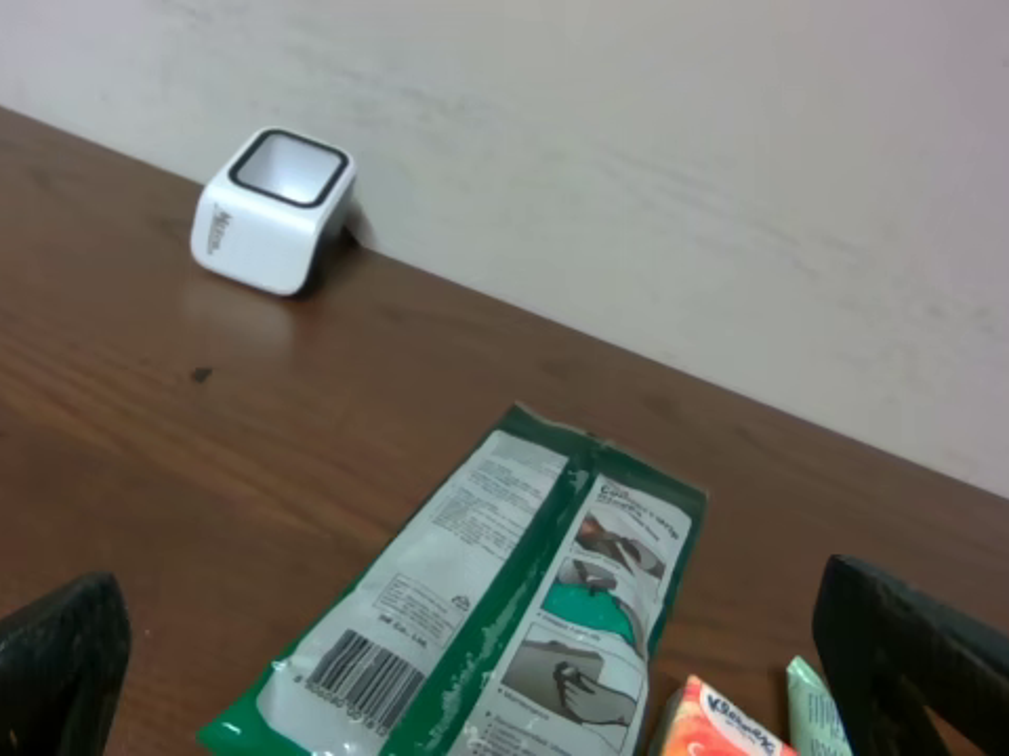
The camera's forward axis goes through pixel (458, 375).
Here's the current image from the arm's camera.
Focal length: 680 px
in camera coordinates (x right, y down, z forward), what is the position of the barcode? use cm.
(-3.5, 11.3, 25.3)

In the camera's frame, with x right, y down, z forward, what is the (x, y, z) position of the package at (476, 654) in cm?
(0.7, 11.4, 27.7)

